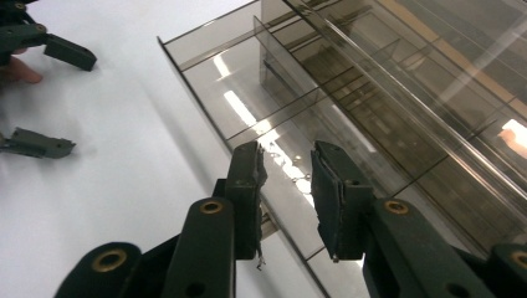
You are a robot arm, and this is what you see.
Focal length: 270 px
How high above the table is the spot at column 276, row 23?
7.8 cm
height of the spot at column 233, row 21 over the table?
8.8 cm
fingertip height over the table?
11.1 cm
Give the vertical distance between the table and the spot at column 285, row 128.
0.0 cm
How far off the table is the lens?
21.6 cm
